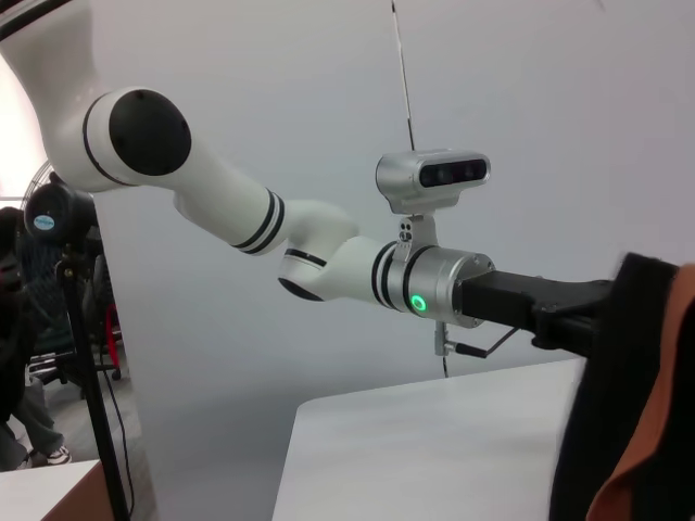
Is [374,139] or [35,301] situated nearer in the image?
[374,139]

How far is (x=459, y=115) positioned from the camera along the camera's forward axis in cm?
77.2

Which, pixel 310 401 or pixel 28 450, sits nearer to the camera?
pixel 310 401

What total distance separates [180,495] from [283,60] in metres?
0.551

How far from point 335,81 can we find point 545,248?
12.62 inches

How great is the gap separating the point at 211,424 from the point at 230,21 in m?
0.484

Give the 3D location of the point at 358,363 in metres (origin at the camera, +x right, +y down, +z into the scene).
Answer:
(0.005, 0.126, 0.816)

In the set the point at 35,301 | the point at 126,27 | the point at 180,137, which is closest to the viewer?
the point at 180,137

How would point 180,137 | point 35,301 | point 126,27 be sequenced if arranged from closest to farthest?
point 180,137, point 126,27, point 35,301

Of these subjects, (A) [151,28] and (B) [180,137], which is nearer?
(B) [180,137]

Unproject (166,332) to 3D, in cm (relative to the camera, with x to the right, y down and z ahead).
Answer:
(-23.0, 8.6, 80.7)

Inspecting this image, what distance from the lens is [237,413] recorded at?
823 mm

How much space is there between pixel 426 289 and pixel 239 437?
43.2 centimetres

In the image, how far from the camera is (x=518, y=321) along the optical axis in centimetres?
45.2

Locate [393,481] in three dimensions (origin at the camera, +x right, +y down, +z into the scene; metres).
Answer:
(0.034, 0.194, 0.584)

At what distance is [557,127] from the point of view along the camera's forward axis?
778 millimetres

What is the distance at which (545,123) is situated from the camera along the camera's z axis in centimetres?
77.7

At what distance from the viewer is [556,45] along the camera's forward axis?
30.08 inches

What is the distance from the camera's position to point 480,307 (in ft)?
1.551

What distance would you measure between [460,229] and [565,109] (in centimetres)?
18.4

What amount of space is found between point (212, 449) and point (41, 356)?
220.7cm

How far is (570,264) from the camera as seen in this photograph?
2.639 ft

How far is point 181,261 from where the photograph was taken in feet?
2.605
